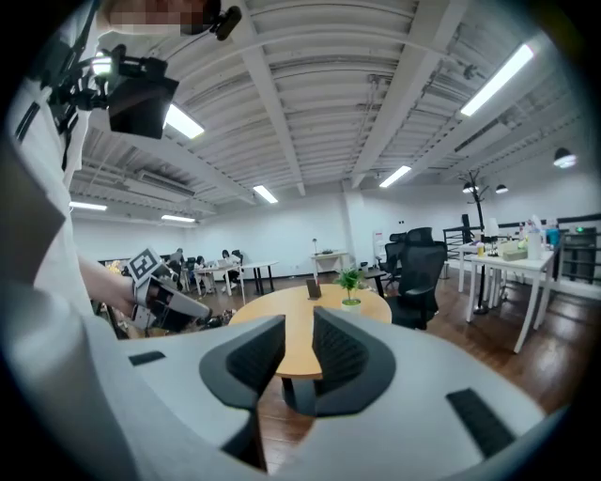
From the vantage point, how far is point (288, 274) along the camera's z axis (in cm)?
470.8

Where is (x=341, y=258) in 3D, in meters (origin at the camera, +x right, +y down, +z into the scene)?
(1.370, 0.683, 4.491)

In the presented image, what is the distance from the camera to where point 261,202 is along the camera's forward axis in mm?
4794

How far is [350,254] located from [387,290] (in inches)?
82.31

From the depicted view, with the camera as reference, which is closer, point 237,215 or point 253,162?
point 253,162

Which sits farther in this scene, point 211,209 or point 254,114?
point 211,209

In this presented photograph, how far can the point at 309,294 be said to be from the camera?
1.063 meters

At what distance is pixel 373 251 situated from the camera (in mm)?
4218

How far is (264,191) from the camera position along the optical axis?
3080 mm

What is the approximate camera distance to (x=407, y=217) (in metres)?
4.254

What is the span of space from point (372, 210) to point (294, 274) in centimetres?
342.4

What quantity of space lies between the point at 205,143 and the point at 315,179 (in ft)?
10.168

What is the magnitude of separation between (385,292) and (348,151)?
3.103 metres

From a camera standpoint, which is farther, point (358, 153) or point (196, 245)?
point (196, 245)

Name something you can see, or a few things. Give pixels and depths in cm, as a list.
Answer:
- stand [313,289]: 103.7 cm
- potted plant [349,283]: 64.7 cm

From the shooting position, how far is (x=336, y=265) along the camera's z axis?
453.7cm

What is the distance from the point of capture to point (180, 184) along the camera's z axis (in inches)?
100.92

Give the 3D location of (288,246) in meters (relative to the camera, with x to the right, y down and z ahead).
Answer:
(-0.359, 0.289, 4.699)
